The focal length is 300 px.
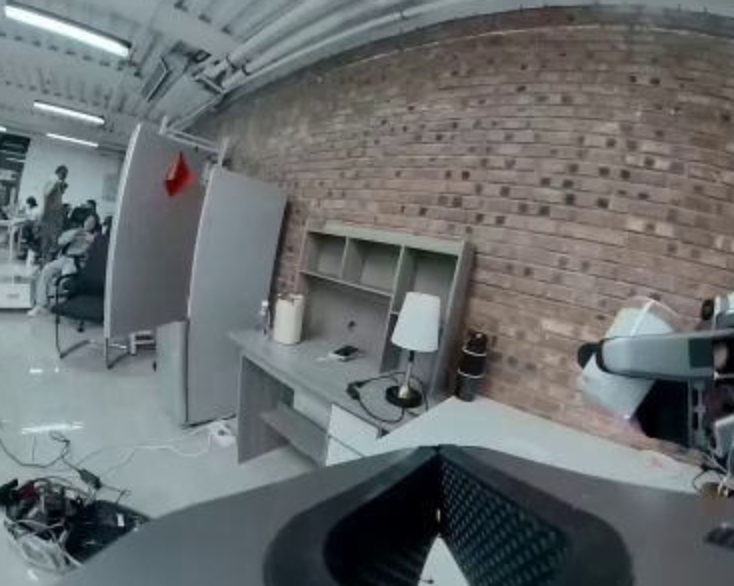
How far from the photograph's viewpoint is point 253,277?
1886 mm

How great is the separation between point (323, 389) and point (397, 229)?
0.803m

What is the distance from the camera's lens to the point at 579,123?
0.891 meters

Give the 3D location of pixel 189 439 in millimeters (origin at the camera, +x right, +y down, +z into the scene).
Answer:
(-1085, 837, 1639)

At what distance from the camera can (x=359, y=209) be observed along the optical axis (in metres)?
1.601

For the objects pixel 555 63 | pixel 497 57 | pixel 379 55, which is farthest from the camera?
pixel 379 55

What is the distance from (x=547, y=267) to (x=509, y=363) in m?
0.397

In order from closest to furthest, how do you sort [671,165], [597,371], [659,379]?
1. [659,379]
2. [597,371]
3. [671,165]

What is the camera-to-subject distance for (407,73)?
4.776 ft

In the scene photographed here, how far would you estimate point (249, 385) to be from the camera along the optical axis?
4.899 feet

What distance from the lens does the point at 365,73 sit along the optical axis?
5.477 ft

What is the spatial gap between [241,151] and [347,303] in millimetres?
1992

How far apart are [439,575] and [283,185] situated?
225.1 cm

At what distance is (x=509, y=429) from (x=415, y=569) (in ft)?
3.154

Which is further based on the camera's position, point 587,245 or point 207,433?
point 207,433

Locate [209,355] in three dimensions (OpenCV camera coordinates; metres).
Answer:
(-0.952, 0.358, 1.767)

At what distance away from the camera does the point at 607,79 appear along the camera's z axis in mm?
809

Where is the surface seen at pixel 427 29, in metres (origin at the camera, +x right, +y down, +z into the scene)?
(0.261, -1.508, 1.396)

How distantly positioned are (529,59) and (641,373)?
1.503 m

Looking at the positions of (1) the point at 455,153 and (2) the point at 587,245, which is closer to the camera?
(2) the point at 587,245

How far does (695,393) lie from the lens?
140 mm

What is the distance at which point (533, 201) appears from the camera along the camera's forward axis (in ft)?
3.322

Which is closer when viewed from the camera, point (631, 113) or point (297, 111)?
point (631, 113)
